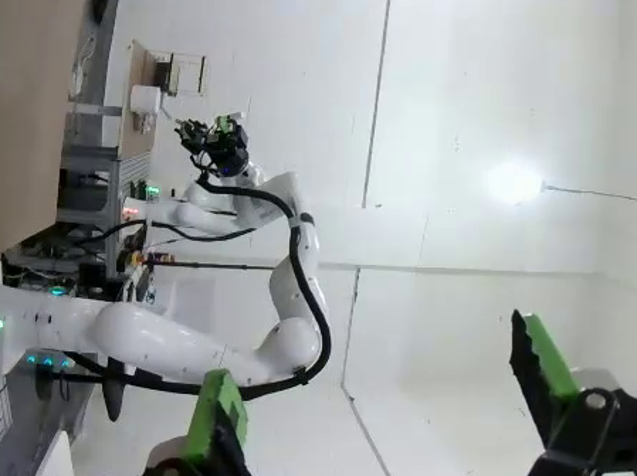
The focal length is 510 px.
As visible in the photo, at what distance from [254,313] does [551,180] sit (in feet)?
10.015

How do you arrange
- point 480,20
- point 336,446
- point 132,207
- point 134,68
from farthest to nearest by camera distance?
point 480,20 → point 336,446 → point 132,207 → point 134,68

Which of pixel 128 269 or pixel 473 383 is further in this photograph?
pixel 473 383

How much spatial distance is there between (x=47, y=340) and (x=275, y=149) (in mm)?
3605

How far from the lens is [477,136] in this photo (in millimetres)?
4466

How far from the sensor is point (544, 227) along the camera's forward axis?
4.689m

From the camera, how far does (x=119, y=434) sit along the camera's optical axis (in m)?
3.815

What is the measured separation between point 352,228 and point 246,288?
1.074 metres

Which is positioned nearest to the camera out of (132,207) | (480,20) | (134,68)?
(134,68)

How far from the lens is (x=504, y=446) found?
3653 millimetres

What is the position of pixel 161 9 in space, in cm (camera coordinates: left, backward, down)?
(139.5, -403.0, -197.0)

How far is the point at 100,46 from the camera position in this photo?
153.05 inches

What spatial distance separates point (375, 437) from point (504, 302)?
1.892m

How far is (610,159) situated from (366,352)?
311.8 cm

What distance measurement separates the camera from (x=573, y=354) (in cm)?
502.5

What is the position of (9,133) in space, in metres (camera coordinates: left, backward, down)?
(0.518, -0.738, -0.165)

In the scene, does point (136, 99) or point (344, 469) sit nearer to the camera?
point (136, 99)

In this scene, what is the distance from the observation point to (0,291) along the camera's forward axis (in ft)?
2.955

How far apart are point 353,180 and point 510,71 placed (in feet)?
5.872

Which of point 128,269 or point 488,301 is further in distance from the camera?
point 488,301

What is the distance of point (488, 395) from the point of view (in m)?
4.552

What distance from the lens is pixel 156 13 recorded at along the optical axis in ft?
13.244

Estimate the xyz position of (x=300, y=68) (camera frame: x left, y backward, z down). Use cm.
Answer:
(16.6, -422.8, -144.3)
